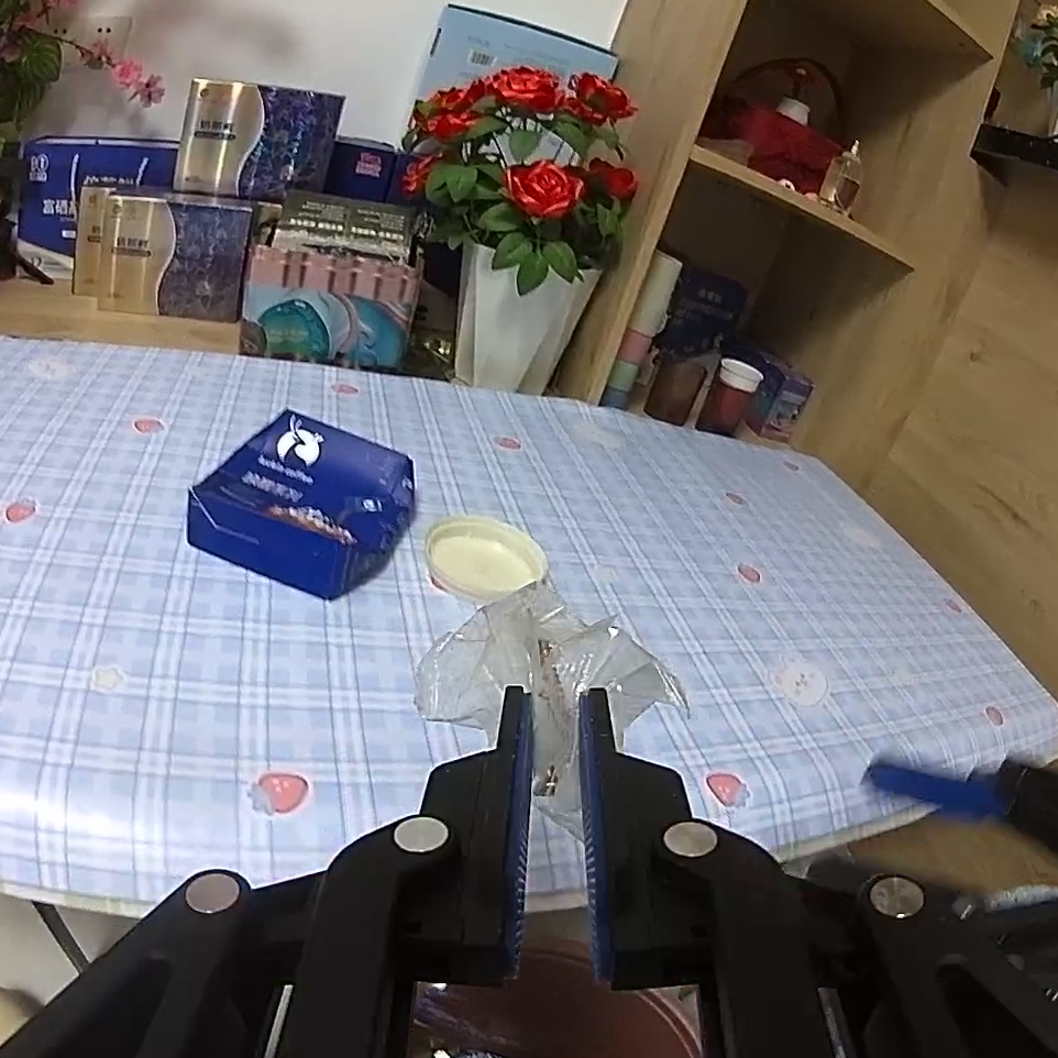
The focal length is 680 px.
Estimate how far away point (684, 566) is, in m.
0.591
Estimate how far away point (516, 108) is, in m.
0.603
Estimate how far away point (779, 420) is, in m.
1.053
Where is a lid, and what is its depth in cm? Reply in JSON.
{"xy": [478, 557], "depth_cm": 50.1}
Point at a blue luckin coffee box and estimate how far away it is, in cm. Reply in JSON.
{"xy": [313, 507], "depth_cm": 46.6}
